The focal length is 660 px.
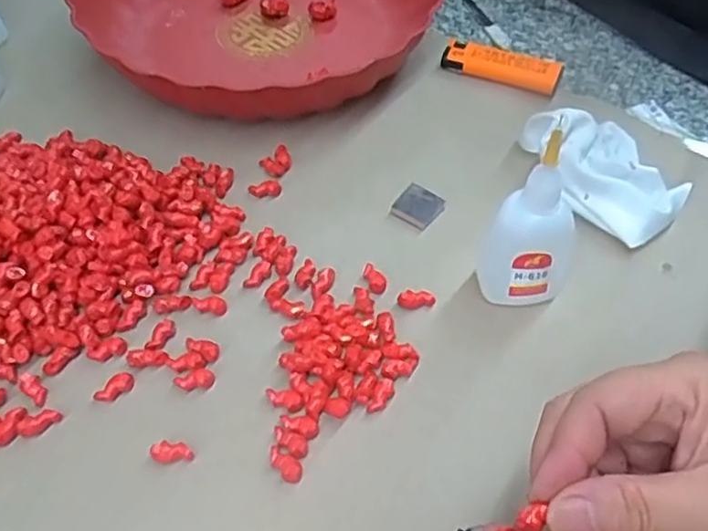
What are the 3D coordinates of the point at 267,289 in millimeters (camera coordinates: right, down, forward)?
(-46, 13, 345)

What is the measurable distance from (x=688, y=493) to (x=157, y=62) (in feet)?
1.351

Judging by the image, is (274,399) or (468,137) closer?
(274,399)

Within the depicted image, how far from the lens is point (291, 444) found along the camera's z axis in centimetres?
29.1

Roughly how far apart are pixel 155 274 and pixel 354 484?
148 millimetres

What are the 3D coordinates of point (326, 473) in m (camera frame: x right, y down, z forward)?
(-0.012, 0.091, 0.288)

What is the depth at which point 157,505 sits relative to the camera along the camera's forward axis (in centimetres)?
28.3

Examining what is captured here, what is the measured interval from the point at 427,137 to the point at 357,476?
0.228 m

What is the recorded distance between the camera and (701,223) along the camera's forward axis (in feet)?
1.278

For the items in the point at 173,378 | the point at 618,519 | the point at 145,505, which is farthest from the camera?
the point at 173,378

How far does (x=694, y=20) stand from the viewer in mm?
456

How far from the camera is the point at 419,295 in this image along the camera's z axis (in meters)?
0.339

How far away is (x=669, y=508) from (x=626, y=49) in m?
0.377

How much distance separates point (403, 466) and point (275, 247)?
13.5 cm

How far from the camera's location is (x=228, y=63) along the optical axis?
1.498 feet

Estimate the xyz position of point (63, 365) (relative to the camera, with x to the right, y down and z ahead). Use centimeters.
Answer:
(-13.9, 4.8, 31.6)

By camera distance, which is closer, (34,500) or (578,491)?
(578,491)

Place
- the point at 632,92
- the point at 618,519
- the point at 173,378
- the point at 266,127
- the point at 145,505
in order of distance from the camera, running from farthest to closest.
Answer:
the point at 632,92
the point at 266,127
the point at 173,378
the point at 145,505
the point at 618,519

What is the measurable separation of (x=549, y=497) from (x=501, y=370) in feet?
0.364

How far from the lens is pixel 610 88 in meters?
0.455

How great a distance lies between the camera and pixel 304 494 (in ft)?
0.927

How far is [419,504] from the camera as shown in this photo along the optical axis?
28.2 centimetres

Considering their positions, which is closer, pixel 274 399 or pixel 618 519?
pixel 618 519
